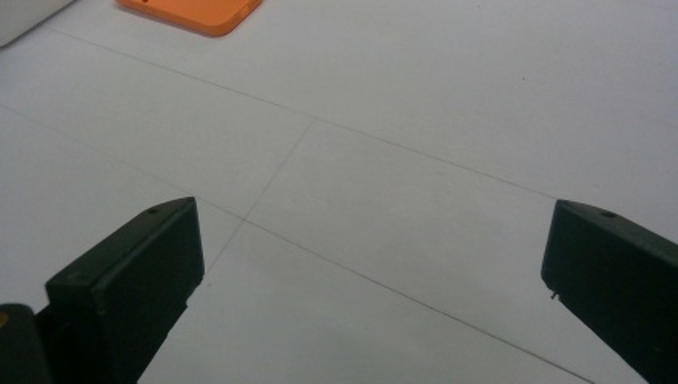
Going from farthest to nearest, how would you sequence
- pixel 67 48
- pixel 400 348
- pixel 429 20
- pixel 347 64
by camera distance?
pixel 67 48 → pixel 429 20 → pixel 347 64 → pixel 400 348

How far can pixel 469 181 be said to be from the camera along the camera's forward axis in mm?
220

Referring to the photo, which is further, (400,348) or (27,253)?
(27,253)

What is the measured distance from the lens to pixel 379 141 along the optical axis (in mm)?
242

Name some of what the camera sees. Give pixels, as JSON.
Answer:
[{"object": "case", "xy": [195, 15]}]

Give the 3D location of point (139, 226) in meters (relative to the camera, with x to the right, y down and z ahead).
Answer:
(-0.043, 0.008, 0.075)

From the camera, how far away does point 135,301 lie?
2.54 inches

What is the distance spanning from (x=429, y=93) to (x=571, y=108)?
99mm

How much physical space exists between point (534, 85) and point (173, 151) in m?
0.271

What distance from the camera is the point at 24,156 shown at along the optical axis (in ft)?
0.862

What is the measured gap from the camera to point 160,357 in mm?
182

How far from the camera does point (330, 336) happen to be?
180mm

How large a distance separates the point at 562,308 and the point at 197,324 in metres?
0.192

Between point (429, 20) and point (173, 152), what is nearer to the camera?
point (173, 152)

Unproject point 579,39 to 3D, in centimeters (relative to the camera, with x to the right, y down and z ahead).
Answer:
(19.5, -12.3, 27.9)

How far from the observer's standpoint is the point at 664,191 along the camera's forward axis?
205 millimetres

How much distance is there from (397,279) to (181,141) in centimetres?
18.4

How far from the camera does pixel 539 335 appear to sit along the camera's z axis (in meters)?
0.172
